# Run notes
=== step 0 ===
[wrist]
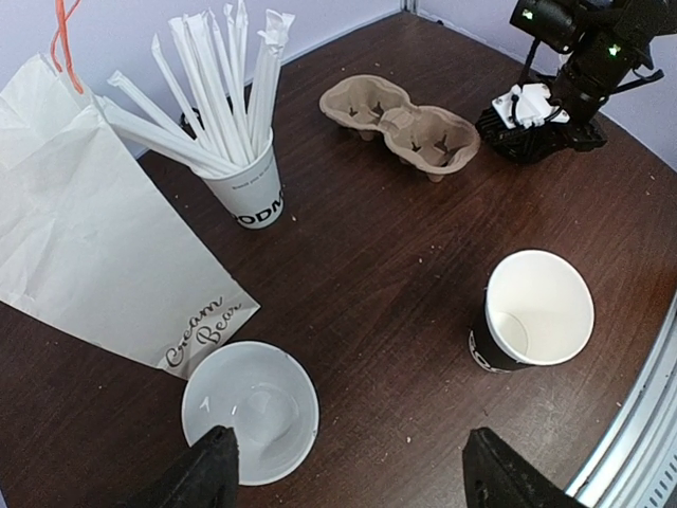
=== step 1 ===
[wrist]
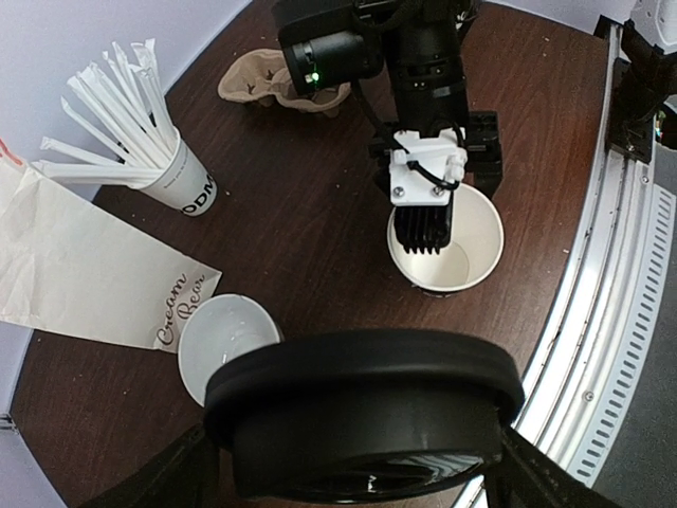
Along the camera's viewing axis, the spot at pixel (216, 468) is 9.3 centimetres out.
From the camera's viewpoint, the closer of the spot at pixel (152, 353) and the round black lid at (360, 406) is the round black lid at (360, 406).
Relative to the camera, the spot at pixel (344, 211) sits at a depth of 40.4 centimetres.
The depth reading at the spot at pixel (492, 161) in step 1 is 24.7 centimetres.
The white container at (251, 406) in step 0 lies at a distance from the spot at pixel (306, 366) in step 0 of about 6.6 centimetres.
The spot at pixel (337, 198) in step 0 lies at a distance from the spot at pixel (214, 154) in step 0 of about 16.0 centimetres.
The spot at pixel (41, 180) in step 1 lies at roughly 17.4 centimetres from the camera.
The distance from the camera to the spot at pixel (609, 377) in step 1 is 28.5 centimetres.
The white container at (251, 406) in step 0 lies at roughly 30.0 centimetres from the camera.
